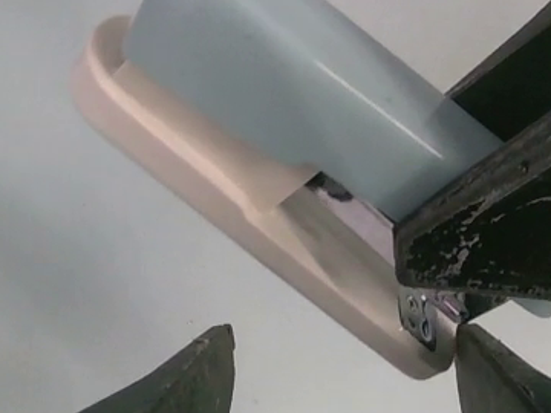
Prompt: what depth is the point at column 132, row 231 at
Response: approx. 26.7cm

Prompt: Could you estimate how far the point at column 410, row 268 is from the camera?
Response: approx. 10.9cm

Prompt: Tell me how far into the scene the point at column 355, row 147 sits, measured from the camera.
Response: approx. 10.3cm

Prompt: Along the camera's optical axis, how much farther is the point at column 251, row 321 than the point at column 337, row 31?
Response: approx. 17.5cm

Prompt: Next, the distance between the point at column 308, row 211 and the point at column 251, row 321.
Response: approx. 16.1cm

